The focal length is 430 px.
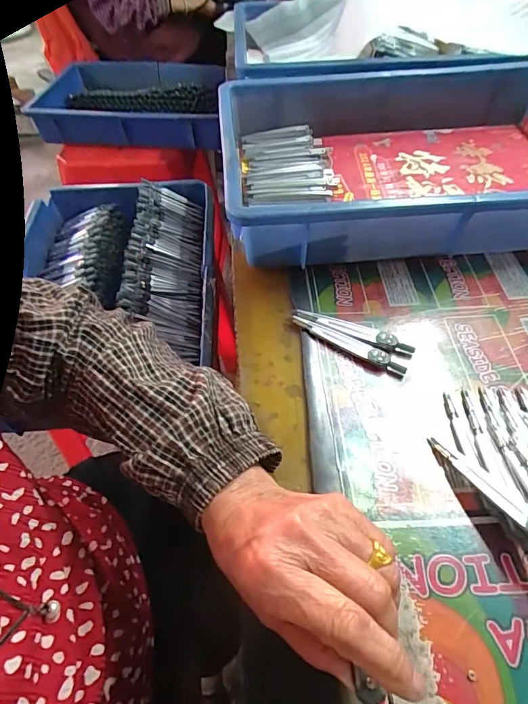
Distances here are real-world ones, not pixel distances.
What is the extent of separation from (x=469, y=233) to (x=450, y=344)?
11.4 cm

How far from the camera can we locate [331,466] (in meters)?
0.307

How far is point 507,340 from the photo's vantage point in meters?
0.379

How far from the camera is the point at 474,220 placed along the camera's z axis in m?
0.389

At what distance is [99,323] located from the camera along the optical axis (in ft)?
1.094

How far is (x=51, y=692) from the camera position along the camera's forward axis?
9.77 inches

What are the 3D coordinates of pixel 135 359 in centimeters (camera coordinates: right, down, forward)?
(-9.4, 0.6, 31.3)

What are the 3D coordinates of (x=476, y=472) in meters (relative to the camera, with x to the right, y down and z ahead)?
(0.145, 0.082, 0.292)

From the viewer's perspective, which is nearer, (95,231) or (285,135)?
(285,135)

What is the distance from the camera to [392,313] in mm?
400

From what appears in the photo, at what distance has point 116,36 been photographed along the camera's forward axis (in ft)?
3.773

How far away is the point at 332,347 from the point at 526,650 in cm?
23.6

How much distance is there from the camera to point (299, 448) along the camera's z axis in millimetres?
320

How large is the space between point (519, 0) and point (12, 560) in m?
0.930

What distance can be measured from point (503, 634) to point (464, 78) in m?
0.601

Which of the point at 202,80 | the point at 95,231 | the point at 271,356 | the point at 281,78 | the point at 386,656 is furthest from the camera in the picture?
the point at 202,80

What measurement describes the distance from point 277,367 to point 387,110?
41.2cm

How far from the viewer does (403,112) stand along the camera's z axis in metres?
0.563

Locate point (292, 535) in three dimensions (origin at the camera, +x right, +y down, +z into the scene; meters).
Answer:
(0.013, 0.087, 0.202)

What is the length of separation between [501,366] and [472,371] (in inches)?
1.04

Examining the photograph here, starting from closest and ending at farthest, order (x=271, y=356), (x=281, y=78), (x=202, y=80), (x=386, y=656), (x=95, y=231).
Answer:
(x=386, y=656) < (x=271, y=356) < (x=281, y=78) < (x=95, y=231) < (x=202, y=80)

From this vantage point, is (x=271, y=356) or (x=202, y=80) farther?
(x=202, y=80)
